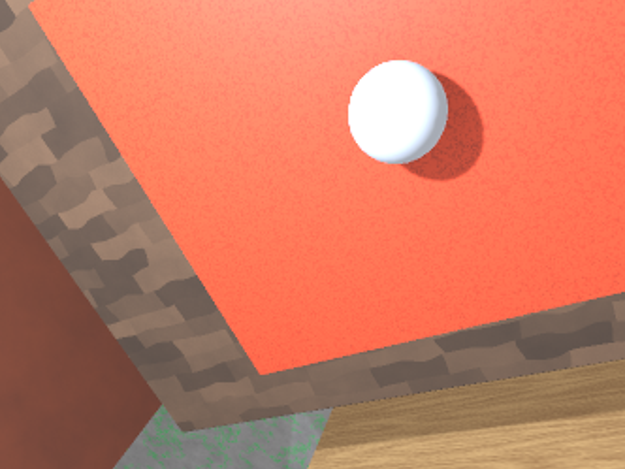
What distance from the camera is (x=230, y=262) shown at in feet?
1.83

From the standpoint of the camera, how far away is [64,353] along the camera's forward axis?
714 millimetres

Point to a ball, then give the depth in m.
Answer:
(398, 112), 0.381 m

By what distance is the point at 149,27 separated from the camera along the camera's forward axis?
0.48m

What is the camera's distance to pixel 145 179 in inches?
21.46

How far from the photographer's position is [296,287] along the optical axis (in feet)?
1.79

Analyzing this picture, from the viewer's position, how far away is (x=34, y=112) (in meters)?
0.55

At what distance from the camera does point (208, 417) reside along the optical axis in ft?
2.19

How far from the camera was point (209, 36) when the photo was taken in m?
0.47
